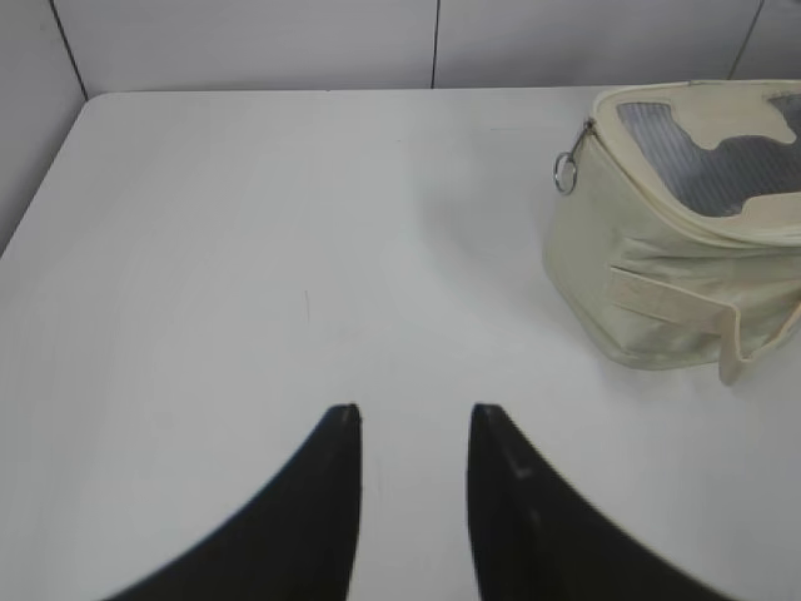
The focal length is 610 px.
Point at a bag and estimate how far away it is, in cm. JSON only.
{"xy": [650, 249], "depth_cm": 32.7}
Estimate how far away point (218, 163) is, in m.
0.522
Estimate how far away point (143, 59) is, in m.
0.587
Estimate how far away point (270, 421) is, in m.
0.356
